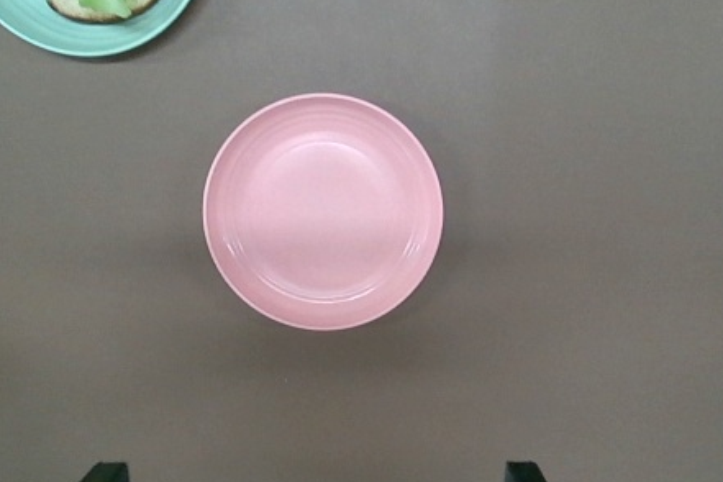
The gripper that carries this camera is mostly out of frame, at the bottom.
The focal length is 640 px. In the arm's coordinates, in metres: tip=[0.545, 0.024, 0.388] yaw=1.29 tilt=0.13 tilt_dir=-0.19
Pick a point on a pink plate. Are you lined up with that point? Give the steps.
Pink plate: at (325, 210)
Going straight down, the gripper lands at: (341, 208)
Offset right in the image ≈ -0.014 m
Offset up in the image ≈ -0.002 m
Image right, in the arm's axes = (cos(yaw), sin(yaw)) = (cos(1.29), sin(1.29)) = (0.277, 0.961)
Image up, in the arm's axes = (-sin(yaw), cos(yaw)) = (-0.961, 0.277)
Move = offset right · image right + offset up · image up = -0.014 · (0.277, 0.961) + (-0.002) · (-0.961, 0.277) = (-0.002, -0.014) m
Target = tip + move = (0.545, 0.024) + (-0.002, -0.014) = (0.543, 0.010) m
Distance to move = √((-0.002)² + (-0.014)²) = 0.014 m
Lined up (within 0.02 m)? 0.014 < 0.02, so yes
